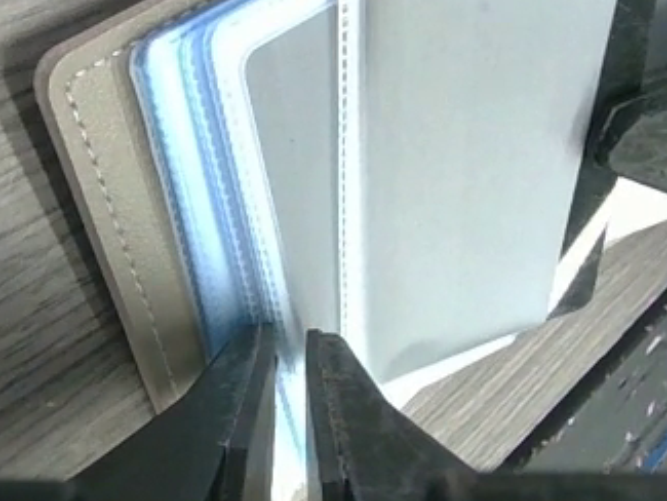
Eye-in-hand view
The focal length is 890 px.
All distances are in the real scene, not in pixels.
What is the Euclidean distance between pixel 273,378 and pixel 487,210?
=> 5.5 centimeters
Identify the one closer to the camera: pixel 475,251 or pixel 345,146.
=> Pixel 345,146
quick check: pixel 659,419 or pixel 337,206 closer to cam?
=> Pixel 337,206
How far does the camera sit from pixel 407,284?
=> 16.6 centimeters
What's the depth of pixel 487,210 in this frame?
=> 16.8 centimeters
How far from pixel 659,419 is pixel 475,251?
=> 19.9 centimeters
Tell me how far into the scene pixel 273,378 sits, measured from the camera.
=> 14.0 centimeters
What is the true 3D distance from pixel 345,146 to pixel 407,284?
=> 3.4 centimeters
